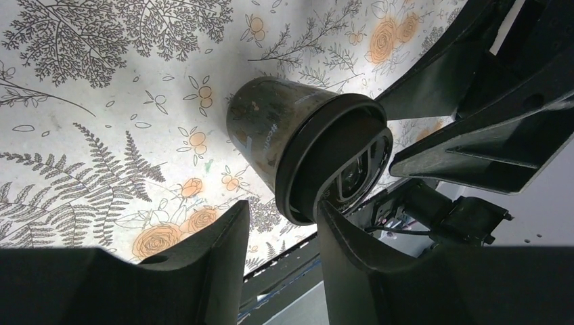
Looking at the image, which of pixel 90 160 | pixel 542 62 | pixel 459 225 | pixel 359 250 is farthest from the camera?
pixel 459 225

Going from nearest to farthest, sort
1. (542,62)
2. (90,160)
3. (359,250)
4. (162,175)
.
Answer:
(359,250) < (542,62) < (90,160) < (162,175)

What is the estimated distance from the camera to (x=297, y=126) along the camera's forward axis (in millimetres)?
157

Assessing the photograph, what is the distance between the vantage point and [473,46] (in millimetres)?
186

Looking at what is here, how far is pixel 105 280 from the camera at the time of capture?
0.116 feet

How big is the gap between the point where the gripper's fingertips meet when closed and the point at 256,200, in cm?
15.2

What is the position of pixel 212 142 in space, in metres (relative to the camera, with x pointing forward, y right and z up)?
(0.234, -0.061, 0.019)

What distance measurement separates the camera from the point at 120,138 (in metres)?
0.189

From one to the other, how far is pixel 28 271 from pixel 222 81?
0.647 feet

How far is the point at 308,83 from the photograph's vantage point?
266 mm

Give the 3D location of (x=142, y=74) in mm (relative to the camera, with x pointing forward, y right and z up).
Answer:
(179, -91, 57)

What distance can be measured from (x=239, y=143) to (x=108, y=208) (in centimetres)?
10.4

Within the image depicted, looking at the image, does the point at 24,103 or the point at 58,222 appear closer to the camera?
the point at 24,103

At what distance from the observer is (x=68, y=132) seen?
0.557ft

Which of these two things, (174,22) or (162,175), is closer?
(174,22)

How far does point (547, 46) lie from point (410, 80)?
0.235 ft

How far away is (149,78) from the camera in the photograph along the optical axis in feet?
0.600

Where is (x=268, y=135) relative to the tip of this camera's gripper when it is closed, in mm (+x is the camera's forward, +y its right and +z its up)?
(23, -10, 37)

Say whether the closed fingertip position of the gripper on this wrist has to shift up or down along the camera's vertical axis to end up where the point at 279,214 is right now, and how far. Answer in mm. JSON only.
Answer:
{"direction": "down", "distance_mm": 38}

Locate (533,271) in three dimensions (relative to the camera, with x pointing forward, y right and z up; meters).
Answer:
(0.033, 0.028, -0.012)

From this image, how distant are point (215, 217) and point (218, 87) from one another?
0.405 feet

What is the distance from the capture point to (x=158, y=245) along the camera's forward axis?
249mm

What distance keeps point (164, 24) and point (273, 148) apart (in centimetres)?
10.0

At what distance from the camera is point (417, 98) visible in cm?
21.3

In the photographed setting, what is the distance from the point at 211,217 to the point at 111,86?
0.464ft

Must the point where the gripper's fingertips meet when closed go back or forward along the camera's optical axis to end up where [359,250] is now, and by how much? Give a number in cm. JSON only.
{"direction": "back", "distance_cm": 6.8}
